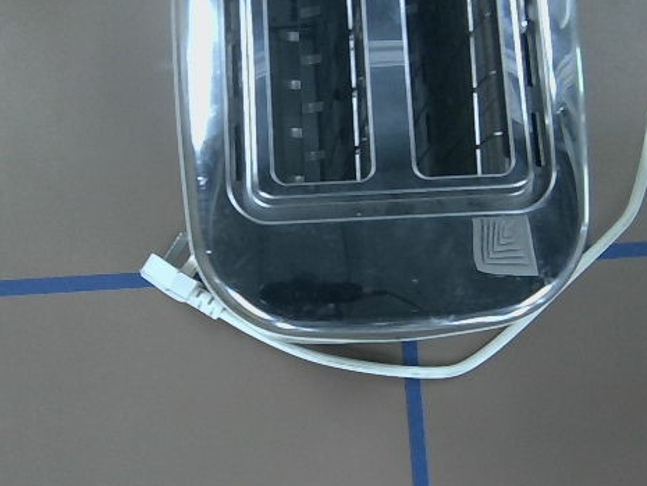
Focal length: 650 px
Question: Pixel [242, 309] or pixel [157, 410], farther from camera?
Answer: The more distant is pixel [157, 410].

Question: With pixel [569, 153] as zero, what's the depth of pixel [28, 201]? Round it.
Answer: Just about 16cm.

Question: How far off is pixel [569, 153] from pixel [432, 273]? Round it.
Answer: 7cm or so.

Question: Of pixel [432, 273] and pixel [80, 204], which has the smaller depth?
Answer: Going with pixel [432, 273].

